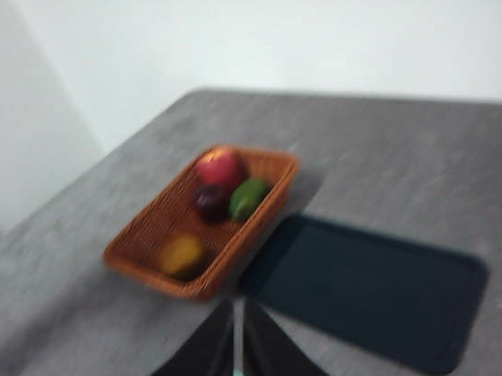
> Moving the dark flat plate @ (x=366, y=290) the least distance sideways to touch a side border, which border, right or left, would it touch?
right
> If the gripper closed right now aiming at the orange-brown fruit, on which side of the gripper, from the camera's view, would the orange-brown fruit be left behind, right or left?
left
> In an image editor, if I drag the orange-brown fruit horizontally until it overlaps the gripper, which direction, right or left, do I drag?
right
